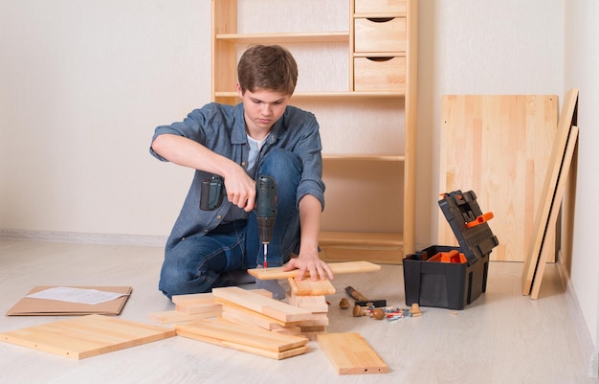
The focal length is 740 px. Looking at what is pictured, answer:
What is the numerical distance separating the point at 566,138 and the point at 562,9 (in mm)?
1020

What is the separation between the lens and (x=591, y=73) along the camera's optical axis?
2537mm

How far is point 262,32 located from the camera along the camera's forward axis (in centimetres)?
431

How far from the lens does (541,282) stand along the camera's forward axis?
3162 millimetres

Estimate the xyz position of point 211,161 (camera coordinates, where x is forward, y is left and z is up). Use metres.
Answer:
(2.56, 0.30, 0.11)

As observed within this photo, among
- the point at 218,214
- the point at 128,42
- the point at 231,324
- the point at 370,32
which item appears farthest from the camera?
the point at 128,42

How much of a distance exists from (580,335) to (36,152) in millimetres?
3534

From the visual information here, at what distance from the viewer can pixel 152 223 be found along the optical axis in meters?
4.55

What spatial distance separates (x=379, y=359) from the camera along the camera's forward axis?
2094 mm

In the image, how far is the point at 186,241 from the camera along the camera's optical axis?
296cm

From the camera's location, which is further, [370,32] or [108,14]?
[108,14]

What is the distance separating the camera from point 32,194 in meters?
4.74

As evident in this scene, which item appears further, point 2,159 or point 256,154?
point 2,159

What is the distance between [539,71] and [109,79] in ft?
8.23

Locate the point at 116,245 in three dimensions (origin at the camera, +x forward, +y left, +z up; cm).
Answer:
(451, 111, -33)

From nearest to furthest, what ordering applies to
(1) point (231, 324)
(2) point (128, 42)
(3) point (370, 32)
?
1. (1) point (231, 324)
2. (3) point (370, 32)
3. (2) point (128, 42)

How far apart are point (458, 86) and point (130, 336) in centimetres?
244

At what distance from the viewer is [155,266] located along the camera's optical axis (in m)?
3.74

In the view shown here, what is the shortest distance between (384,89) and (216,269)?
4.58ft

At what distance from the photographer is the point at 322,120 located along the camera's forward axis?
168 inches

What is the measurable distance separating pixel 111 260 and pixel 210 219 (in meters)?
1.19

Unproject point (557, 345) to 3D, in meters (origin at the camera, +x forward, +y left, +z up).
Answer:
(2.33, -0.81, -0.48)
